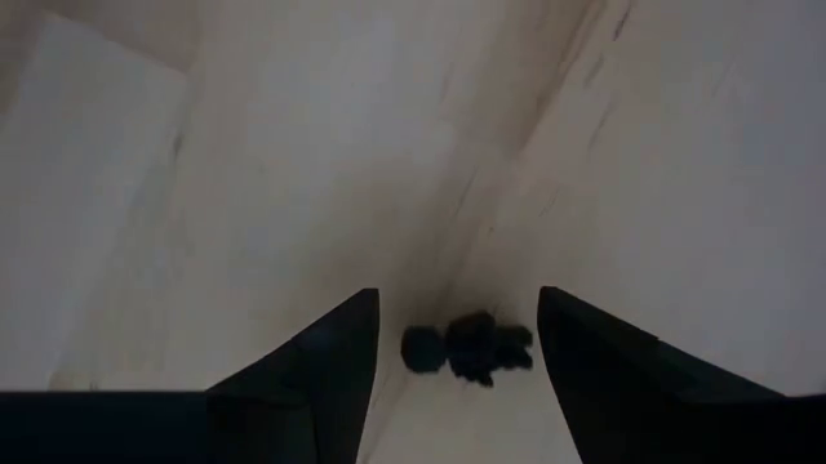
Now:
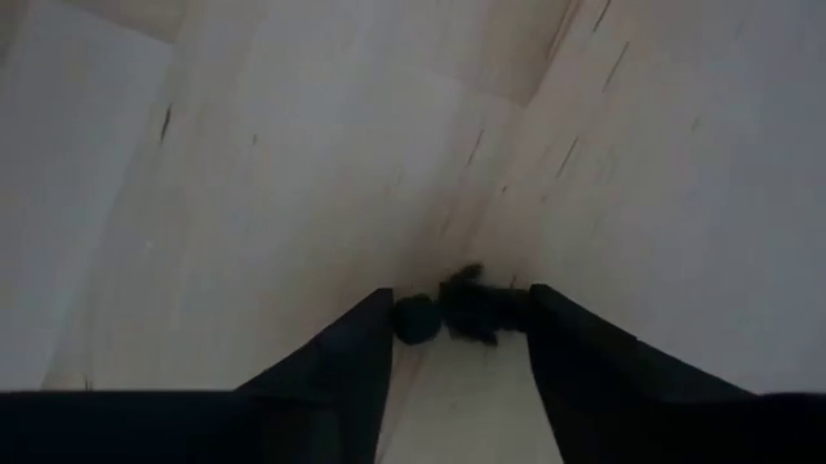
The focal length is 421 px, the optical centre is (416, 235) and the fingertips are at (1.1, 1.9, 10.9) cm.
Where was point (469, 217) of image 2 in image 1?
[454, 256]
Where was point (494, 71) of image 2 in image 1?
[489, 125]
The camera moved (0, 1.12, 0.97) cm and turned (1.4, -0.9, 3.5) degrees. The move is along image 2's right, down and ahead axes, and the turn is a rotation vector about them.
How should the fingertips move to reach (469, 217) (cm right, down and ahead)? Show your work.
In image 1: (454, 256)
Lens distortion: small
Without the rotation = (454, 256) rotated by (-1.4, 0.9, -3.5) degrees = (462, 264)
Shift in y = 264 - 217 = 47 px
Pixels from centre = 264 - 235 = 29 px
Depth = (focal length · move down - pixels from centre · move ahead) / shift = (421 · 1.12 - 29 · 0.97) / 47 = (471.52 - 28.13) / 47 = 443.39 / 47 = 9.4 cm
Right of the camera = (x - centre x) · depth / focal length = (469 - 416) · 9.4 / 421 = 1.2 cm
Down from the camera = (y - centre y) · depth / focal length = (217 - 235) · 9.4 / 421 = -0.4 cm
From the fingertips = (right, down, depth) - fingertips = (1.2, -0.4, 9.4) - (1.1, 1.9, 10.9) = (0.1, -2.3, -1.5) cm
Between the fingers? no
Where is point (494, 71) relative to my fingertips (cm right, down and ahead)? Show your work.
In image 1: (489, 125)
Lens distortion: small
Without the rotation = (489, 125) rotated by (-1.4, 0.9, -3.5) degrees = (489, 131)
Shift in y = 131 - 71 = 60 px
Pixels from centre = 131 - 235 = -104 px
Depth = (focal length · move down - pixels from centre · move ahead) / shift = (421 · 1.12 - (-104) · 0.97) / 60 = (471.52 - (-100.88)) / 60 = 572.4 / 60 = 9.5 cm
Right of the camera = (x - centre x) · depth / focal length = (494 - 416) · 9.5 / 421 = 1.8 cm
Down from the camera = (y - centre y) · depth / focal length = (71 - 235) · 9.5 / 421 = -3.7 cm
From the fingertips = (right, down, depth) - fingertips = (1.8, -3.7, 9.5) - (1.1, 1.9, 10.9) = (0.7, -5.6, -1.4) cm
Between the fingers? no
